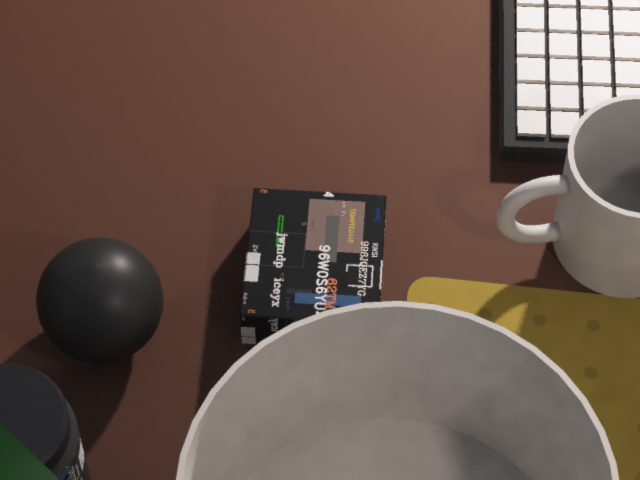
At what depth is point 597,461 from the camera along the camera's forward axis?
862 millimetres

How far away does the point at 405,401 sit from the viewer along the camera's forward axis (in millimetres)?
963

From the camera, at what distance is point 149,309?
0.966 meters

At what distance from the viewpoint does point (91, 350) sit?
37.89 inches

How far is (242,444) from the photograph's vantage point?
36.57 inches

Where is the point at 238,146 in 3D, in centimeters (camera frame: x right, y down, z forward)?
(-4.7, -5.4, 107.8)

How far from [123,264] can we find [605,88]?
12.08 inches

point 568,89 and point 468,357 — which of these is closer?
point 468,357

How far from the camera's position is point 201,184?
106.4 centimetres

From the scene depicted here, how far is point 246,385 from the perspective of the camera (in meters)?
0.889

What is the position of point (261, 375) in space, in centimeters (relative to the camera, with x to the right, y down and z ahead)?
(-2.8, 6.5, 89.4)

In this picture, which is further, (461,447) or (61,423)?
(461,447)

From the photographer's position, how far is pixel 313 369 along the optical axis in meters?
0.920

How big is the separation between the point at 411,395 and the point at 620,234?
13.8cm

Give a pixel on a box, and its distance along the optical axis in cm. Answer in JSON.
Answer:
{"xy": [309, 256], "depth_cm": 100.1}

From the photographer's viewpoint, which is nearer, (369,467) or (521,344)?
(521,344)

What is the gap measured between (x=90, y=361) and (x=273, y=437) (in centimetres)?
10.5

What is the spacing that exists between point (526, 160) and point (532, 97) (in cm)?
3.7
